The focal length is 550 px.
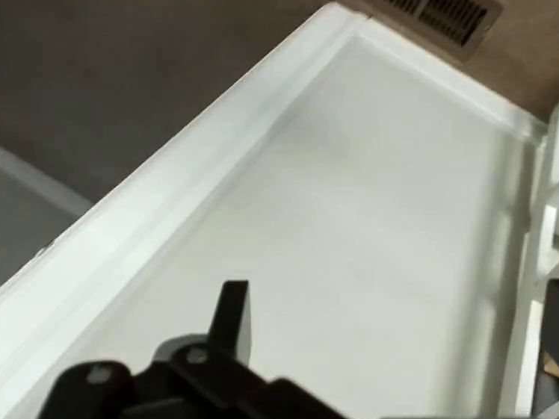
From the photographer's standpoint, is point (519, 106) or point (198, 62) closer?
point (519, 106)

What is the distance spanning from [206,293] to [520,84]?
32.84 inches

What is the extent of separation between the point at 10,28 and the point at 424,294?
4.946ft

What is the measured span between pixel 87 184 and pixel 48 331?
1.623 meters

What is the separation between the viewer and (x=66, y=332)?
516 millimetres

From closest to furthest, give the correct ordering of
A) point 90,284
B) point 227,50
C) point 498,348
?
point 90,284, point 498,348, point 227,50

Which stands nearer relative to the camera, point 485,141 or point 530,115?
point 485,141

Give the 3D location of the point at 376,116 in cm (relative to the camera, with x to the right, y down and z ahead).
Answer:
(16.9, -16.1, 95.5)

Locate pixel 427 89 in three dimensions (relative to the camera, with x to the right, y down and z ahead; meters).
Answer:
(0.289, -0.234, 1.074)

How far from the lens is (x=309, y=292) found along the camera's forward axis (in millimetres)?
667

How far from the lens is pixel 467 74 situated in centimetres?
114.8

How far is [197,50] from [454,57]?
2.073 ft

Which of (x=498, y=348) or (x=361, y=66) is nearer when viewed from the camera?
(x=498, y=348)

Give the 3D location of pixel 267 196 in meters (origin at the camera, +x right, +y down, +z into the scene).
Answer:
(-0.015, -0.018, 0.744)

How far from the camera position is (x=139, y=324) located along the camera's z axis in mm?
569

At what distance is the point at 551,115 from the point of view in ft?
3.606

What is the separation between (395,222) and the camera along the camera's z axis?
800mm

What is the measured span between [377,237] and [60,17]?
3.958 feet

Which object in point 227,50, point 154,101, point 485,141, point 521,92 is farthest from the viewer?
point 154,101

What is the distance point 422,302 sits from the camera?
71.7 cm

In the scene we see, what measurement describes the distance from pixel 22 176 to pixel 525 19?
192.6 centimetres

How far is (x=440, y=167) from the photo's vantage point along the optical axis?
925 mm

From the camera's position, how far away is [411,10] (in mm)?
1118
